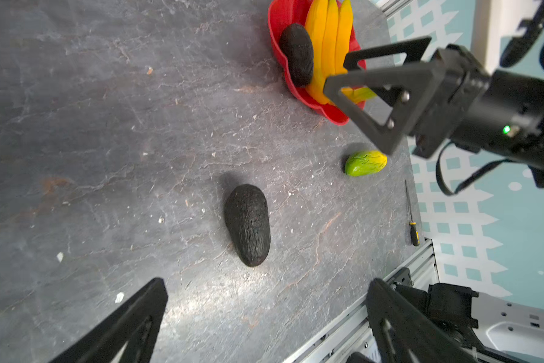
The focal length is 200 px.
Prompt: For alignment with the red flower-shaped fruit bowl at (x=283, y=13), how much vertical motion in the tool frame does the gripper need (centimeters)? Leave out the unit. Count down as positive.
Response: -16.3

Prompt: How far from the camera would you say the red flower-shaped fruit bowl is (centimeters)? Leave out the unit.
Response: 33.7

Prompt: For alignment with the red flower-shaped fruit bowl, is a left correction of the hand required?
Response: no

